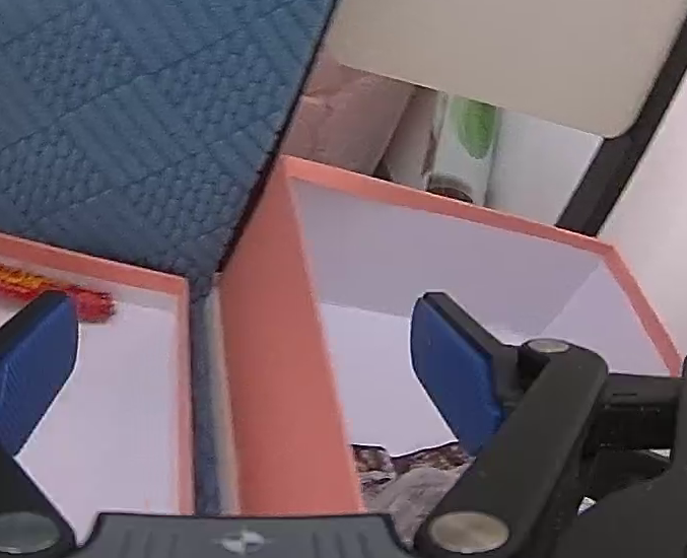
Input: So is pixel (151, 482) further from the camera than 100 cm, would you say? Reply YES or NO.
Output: NO.
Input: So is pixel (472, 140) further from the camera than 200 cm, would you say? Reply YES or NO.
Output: NO.
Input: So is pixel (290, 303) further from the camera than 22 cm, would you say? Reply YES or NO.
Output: YES.
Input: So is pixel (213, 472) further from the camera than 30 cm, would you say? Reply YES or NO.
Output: YES.
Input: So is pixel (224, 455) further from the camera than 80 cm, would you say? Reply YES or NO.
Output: NO.
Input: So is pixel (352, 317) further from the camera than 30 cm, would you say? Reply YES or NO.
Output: YES.
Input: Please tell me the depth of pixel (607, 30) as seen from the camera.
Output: Looks like 52.1 cm.
